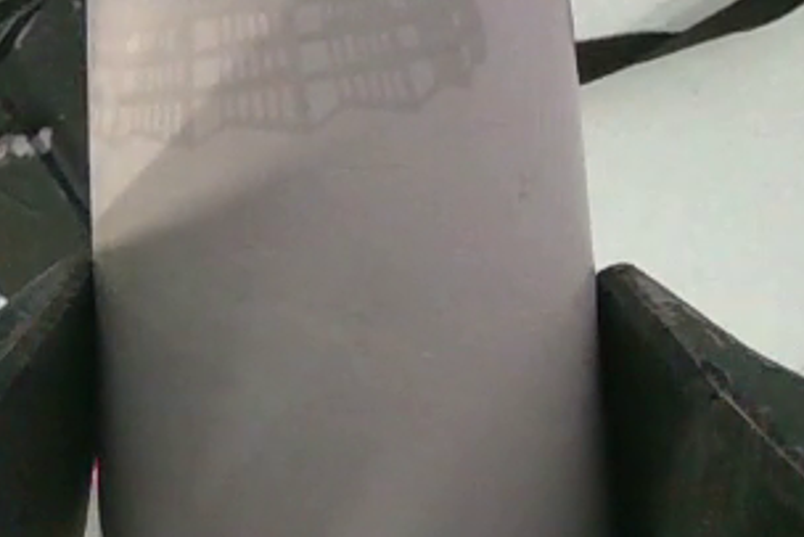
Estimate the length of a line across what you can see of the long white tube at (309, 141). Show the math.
Actual span: about 5.5 cm
Edge pixels: (94, 160), (576, 119)
Span in the image = sqrt((576 - 94)^2 + (160 - 119)^2) = 484 px
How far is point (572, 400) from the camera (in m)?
0.122
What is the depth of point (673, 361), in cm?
10.6
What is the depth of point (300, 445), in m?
0.112
